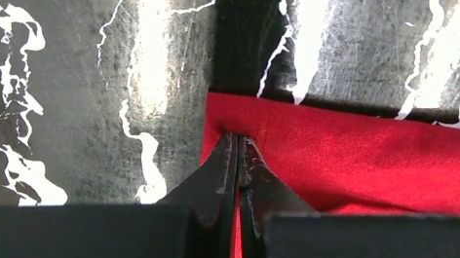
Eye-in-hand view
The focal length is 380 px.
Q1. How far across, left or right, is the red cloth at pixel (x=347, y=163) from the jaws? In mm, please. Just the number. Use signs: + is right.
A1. +44

